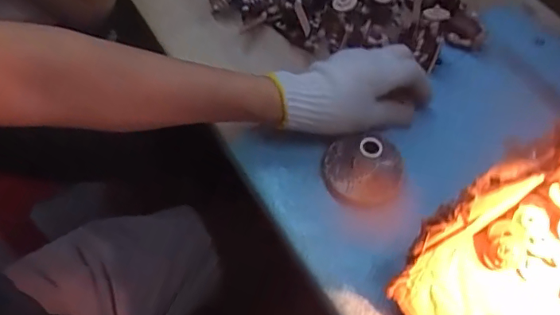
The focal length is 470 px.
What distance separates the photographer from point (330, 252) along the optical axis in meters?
0.438

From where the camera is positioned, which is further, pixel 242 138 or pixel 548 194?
pixel 242 138

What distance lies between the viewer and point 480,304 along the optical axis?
398 mm

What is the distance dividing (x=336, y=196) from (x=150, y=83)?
203mm

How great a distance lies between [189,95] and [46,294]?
290 millimetres

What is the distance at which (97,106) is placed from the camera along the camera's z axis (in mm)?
399

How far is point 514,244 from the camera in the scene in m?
0.398

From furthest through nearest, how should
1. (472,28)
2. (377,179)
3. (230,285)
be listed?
(230,285), (472,28), (377,179)

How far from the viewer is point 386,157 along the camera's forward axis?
46.2 cm

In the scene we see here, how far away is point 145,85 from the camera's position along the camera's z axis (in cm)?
41.2

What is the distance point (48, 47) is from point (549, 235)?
1.451 ft

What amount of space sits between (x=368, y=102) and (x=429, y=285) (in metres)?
0.182

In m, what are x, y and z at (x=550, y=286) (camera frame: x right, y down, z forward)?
(0.230, 0.110, 0.402)

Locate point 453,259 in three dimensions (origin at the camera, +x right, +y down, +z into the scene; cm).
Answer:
(15.0, 8.8, 40.8)

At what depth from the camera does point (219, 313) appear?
25.74 inches

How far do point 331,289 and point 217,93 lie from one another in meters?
0.204

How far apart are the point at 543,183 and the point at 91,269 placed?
1.623 feet

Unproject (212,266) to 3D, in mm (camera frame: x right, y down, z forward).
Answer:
(-90, 146, 631)

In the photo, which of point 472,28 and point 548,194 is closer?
point 548,194

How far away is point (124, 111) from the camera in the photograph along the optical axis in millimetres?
407

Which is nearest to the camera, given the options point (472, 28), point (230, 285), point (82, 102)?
point (82, 102)

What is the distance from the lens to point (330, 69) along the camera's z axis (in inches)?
17.96

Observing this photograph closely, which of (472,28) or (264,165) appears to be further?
(472,28)
